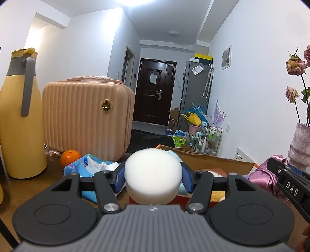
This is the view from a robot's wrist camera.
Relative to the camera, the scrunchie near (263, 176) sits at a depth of 16 cm.
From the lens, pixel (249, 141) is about 115 cm away.
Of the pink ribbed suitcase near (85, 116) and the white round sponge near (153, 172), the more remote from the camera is the pink ribbed suitcase.
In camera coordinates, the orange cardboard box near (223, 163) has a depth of 41 cm.
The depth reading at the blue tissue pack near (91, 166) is 29 cm.
